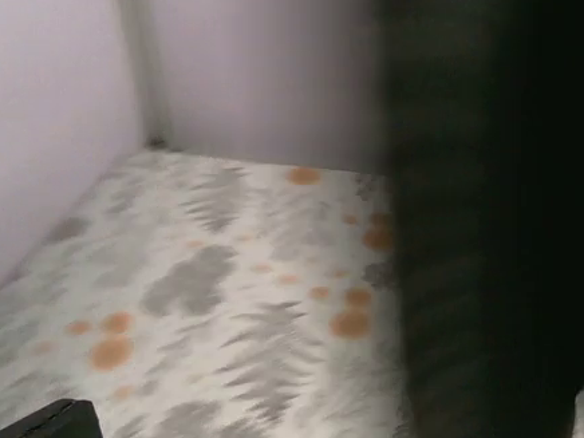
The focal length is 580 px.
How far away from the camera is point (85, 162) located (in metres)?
0.81

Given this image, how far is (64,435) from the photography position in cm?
8.9

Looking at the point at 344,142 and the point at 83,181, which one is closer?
the point at 83,181

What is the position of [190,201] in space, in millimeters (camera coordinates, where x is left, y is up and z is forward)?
(133, 23, 800)

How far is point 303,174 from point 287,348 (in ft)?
1.05

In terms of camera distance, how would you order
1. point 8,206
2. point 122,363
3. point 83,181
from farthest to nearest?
point 83,181 → point 8,206 → point 122,363

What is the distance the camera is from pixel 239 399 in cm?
54.5

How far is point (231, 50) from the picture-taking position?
0.86 metres

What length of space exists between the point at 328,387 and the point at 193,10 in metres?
0.57

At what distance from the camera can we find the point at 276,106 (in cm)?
89.5

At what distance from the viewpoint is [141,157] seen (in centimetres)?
89.7

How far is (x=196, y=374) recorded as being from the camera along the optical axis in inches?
22.47

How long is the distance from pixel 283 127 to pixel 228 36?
0.16 m

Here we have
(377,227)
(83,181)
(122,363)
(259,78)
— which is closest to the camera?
(122,363)

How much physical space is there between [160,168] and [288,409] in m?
0.46

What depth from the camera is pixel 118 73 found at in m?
0.86

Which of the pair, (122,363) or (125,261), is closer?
(122,363)

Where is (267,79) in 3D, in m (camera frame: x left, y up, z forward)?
(0.034, 0.207, 0.874)

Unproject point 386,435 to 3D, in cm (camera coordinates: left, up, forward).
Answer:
(-8.4, -19.2, 50.4)

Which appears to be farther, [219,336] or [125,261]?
[125,261]

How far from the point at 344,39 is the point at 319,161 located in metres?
0.20

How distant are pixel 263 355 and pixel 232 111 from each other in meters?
0.46

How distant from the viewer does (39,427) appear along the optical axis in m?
0.09
